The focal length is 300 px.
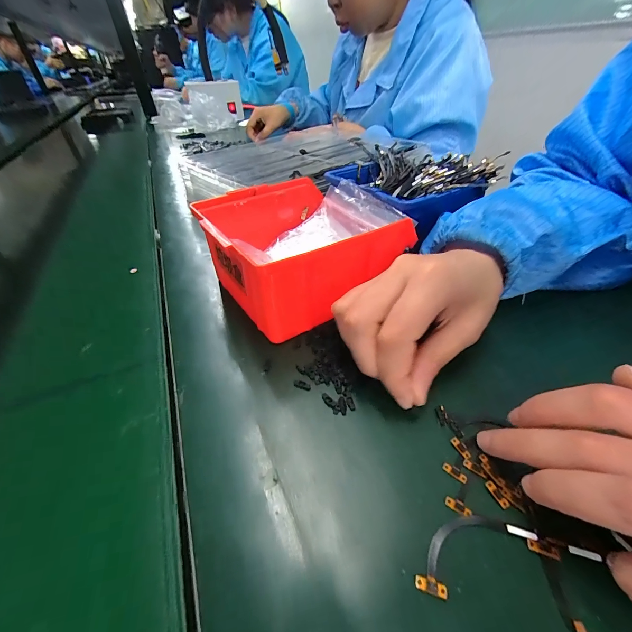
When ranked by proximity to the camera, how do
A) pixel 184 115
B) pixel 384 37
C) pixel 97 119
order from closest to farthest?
pixel 384 37 < pixel 184 115 < pixel 97 119

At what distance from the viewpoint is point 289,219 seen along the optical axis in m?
0.296

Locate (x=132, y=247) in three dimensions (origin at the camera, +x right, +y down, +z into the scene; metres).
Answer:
(-0.769, -0.289, 1.274)

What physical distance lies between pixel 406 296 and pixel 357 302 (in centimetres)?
2.6

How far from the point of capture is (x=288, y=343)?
21.3cm

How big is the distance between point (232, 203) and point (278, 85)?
106.2cm

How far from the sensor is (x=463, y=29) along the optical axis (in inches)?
18.15

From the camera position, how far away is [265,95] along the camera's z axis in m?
1.075

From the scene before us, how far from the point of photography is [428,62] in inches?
19.13

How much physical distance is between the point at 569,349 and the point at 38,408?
1560 millimetres

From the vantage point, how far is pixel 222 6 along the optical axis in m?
0.803

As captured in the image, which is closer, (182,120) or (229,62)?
(182,120)

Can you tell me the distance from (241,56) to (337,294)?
4.352ft

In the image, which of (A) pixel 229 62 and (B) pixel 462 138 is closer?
(B) pixel 462 138

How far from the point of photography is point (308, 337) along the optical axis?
21.4cm

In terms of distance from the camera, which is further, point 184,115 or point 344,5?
point 184,115

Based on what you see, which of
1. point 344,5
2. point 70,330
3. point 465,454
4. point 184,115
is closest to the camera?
point 465,454

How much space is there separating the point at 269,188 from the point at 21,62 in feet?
7.640

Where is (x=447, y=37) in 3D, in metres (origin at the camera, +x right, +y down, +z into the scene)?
(0.200, -0.421, 0.461)

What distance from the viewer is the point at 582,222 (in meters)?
0.212

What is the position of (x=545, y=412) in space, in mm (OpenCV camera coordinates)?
(96, 41, 128)

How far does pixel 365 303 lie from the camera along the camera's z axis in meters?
0.163

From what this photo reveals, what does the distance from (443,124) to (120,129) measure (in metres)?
0.959
